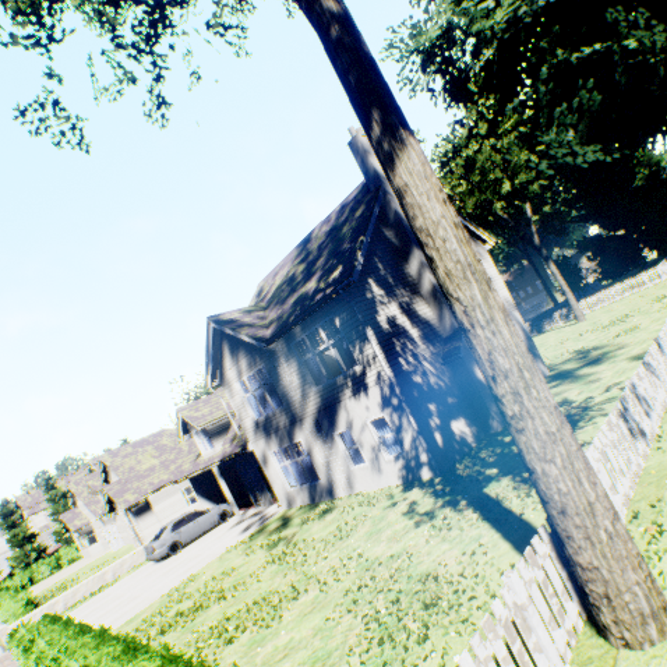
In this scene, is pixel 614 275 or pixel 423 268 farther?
pixel 614 275

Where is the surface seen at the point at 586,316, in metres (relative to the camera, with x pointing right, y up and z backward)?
(21.29, 1.40, -35.80)

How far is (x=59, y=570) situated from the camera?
168 ft

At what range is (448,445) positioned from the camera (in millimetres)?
14451

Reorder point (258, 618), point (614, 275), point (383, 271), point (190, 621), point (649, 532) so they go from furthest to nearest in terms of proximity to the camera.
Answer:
point (614, 275) > point (383, 271) > point (190, 621) > point (258, 618) > point (649, 532)

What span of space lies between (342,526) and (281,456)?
7.18 meters

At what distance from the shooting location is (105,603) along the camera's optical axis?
821 inches

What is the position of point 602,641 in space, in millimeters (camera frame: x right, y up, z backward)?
(3099, -3560, -4658)

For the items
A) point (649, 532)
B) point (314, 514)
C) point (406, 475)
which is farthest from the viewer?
point (314, 514)

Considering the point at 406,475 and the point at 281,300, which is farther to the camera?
the point at 281,300

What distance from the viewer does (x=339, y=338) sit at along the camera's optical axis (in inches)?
614

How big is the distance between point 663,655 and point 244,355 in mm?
17423

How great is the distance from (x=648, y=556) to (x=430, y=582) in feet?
12.3

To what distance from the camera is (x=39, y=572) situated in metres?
49.5

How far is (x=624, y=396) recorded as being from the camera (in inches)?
332

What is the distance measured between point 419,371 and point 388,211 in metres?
6.32

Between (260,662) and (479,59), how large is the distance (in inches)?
1398

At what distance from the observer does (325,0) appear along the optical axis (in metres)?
5.73

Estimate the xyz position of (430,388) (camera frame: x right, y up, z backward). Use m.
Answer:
(3.37, -1.94, -15.04)

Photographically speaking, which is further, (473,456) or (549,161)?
(549,161)

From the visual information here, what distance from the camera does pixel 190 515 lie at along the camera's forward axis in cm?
2514

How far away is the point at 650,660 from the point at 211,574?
51.0ft

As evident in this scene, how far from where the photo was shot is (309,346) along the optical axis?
1671cm
